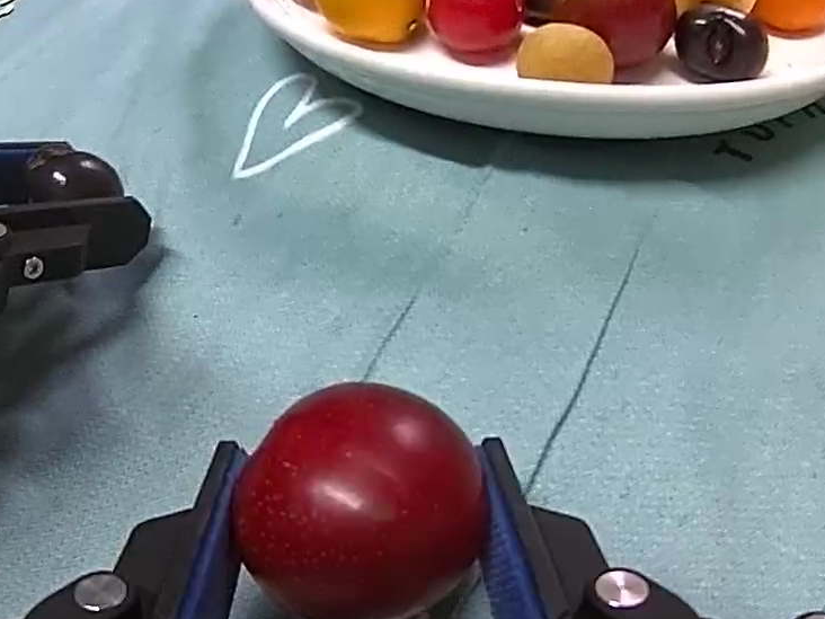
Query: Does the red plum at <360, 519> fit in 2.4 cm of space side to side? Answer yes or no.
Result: no
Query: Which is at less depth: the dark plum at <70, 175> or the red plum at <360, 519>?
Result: red plum
